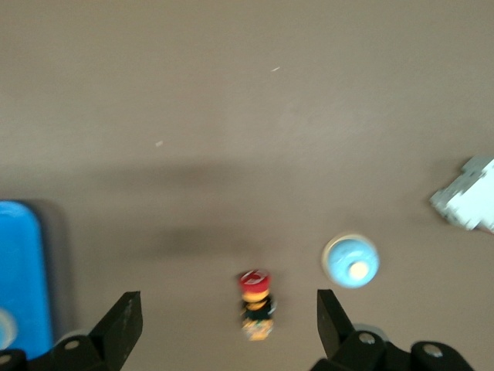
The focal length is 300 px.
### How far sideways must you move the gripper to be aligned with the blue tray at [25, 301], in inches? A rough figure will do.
11 in left

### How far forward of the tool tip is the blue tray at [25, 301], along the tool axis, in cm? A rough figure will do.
Approximately 22 cm

